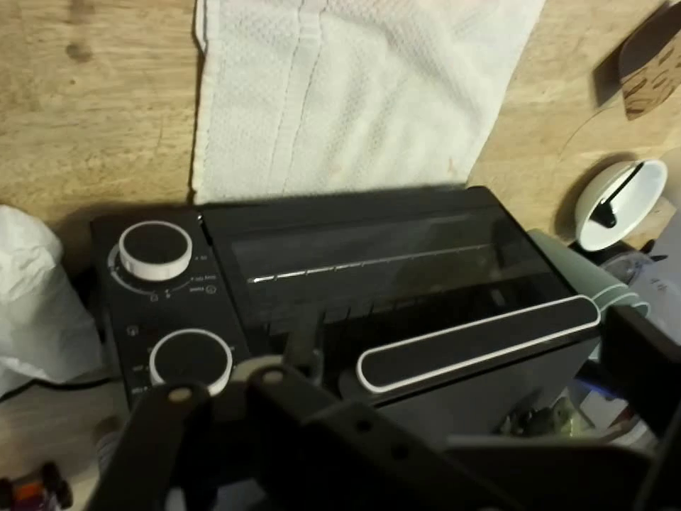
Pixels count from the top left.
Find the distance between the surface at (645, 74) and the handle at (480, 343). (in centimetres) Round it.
34cm
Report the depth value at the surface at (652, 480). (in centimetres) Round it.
7cm
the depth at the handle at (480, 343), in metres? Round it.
0.36m
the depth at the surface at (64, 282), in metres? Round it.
0.37m
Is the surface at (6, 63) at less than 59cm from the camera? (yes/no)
yes
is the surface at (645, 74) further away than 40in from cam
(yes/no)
no
